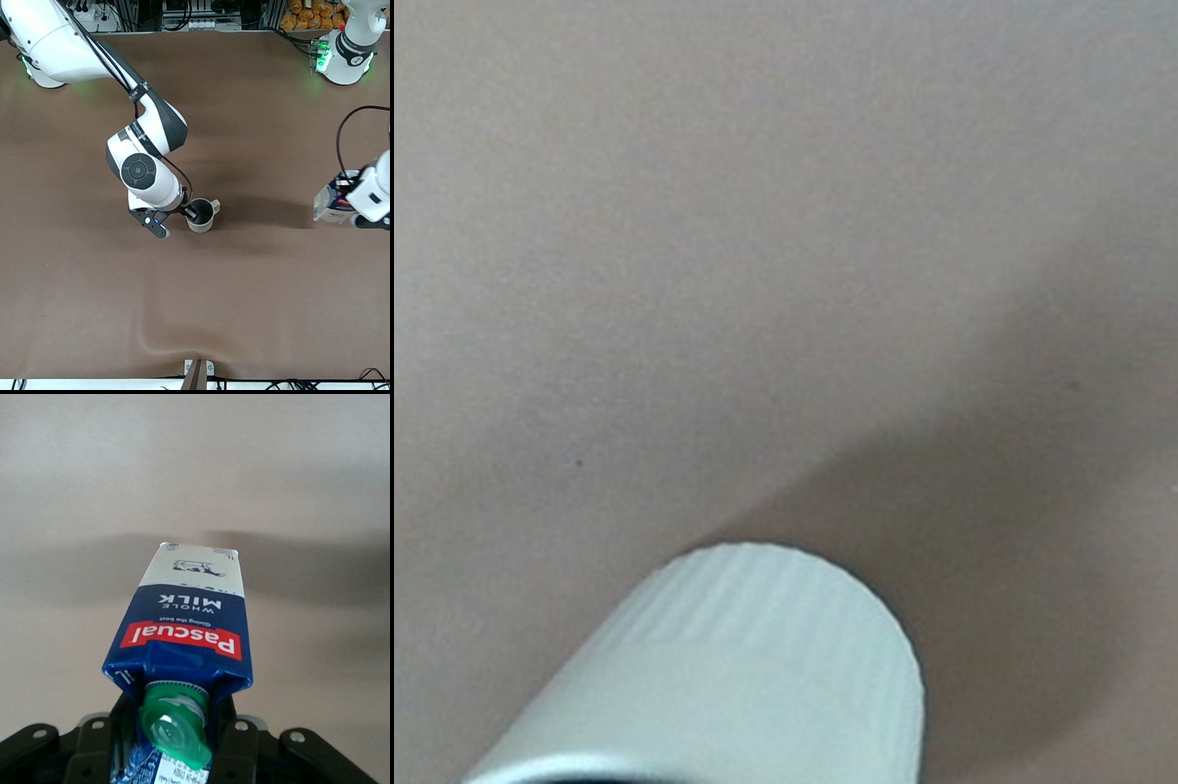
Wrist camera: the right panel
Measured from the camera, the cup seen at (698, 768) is 14.4 centimeters away.
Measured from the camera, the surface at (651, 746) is 14.7 centimeters away.
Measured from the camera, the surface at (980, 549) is 23.2 centimeters away.
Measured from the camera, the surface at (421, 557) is 26.0 centimeters away.
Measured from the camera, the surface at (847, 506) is 23.6 centimeters away.
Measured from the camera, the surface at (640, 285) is 23.5 centimeters away.
